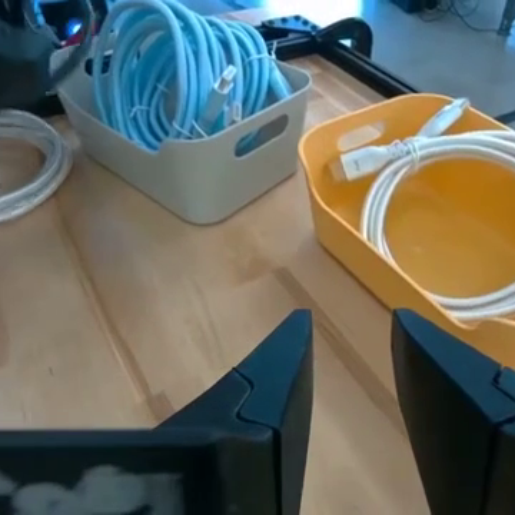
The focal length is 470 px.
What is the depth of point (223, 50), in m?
0.338
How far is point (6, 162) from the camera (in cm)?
40.5
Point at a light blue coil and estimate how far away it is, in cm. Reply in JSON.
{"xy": [156, 30], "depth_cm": 34.7}
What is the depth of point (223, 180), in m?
0.340
